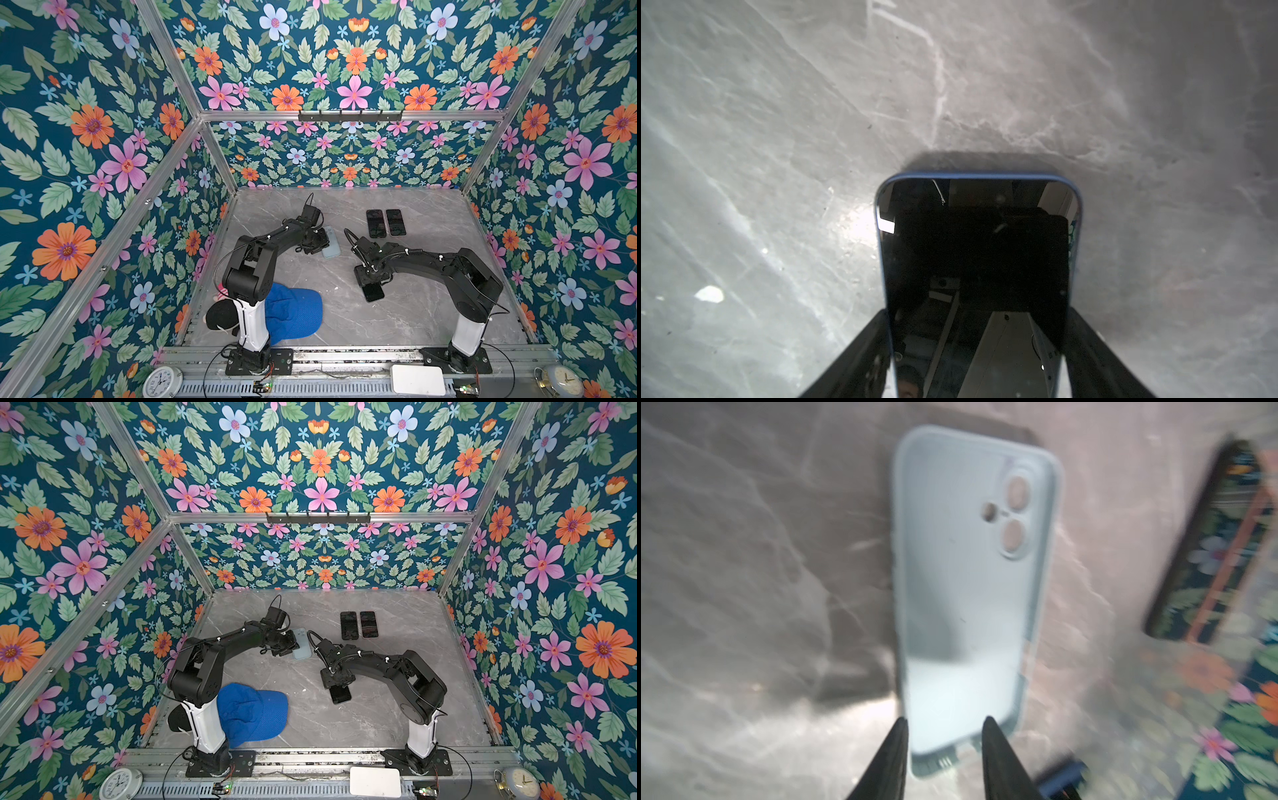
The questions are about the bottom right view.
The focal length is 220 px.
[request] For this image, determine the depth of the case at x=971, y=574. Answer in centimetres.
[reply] 10.3 centimetres
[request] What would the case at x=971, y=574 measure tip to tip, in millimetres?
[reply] 161 millimetres
